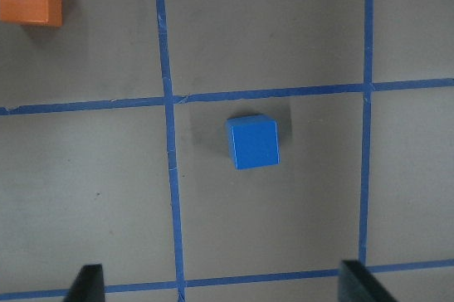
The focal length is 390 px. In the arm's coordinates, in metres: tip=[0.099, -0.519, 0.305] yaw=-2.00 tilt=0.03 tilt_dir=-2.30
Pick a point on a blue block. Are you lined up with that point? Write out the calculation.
Blue block: at (253, 135)
Spot straight below the gripper: (193, 149)
Gap right in the image ≈ 0.063 m
Gap up in the image ≈ 0.022 m
Image right, in the arm's axes = (cos(yaw), sin(yaw)) = (cos(-2.00), sin(-2.00)) = (-0.416, -0.909)
Image up, in the arm's axes = (-sin(yaw), cos(yaw)) = (0.909, -0.416)
Move = gap right × image right + gap up × image up = 0.063 × (-0.416, -0.909) + 0.022 × (0.909, -0.416) = (-0.006, -0.066) m
New position = tip + move = (0.099, -0.519) + (-0.006, -0.066) = (0.093, -0.585) m
Length of the move = √((-0.006)² + (-0.066)²) = 0.066 m
Lined up (within 0.02 m)? 0.066 ≥ 0.02, so no
